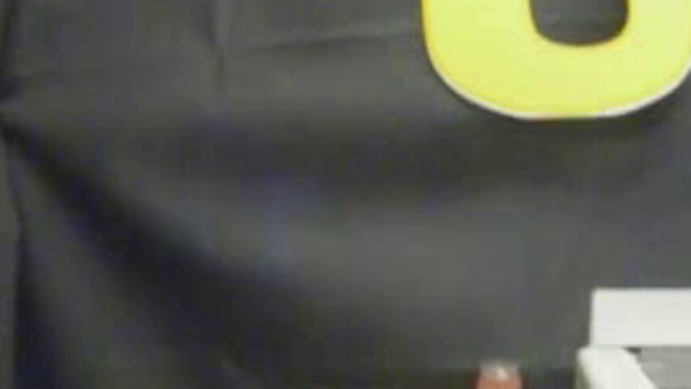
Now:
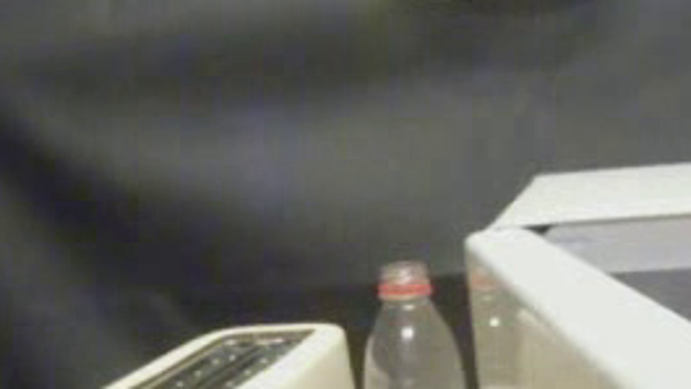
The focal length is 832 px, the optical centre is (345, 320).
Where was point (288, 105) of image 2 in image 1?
[374, 198]
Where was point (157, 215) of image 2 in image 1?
[240, 285]
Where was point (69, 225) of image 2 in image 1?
[151, 285]
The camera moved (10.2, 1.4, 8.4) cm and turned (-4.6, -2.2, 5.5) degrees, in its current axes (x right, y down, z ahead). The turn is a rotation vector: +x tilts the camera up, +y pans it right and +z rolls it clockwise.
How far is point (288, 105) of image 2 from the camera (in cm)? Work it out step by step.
Match in image 1: (374, 198)
Lens distortion: too large to triangulate
Depth by eye ≈ 77.1 cm
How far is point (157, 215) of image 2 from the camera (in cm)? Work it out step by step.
Match in image 1: (240, 285)
Lens distortion: too large to triangulate
Depth by eye ≈ 81.1 cm
